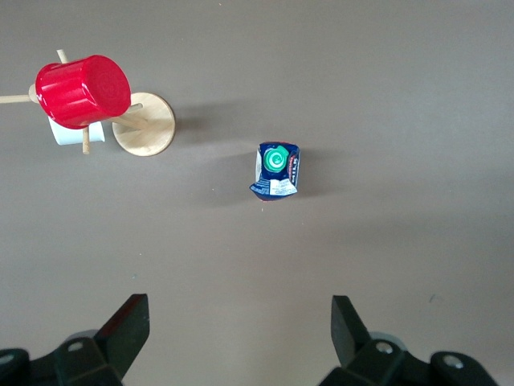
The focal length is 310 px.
[INFO] the dark-blue milk carton - width: 61 mm
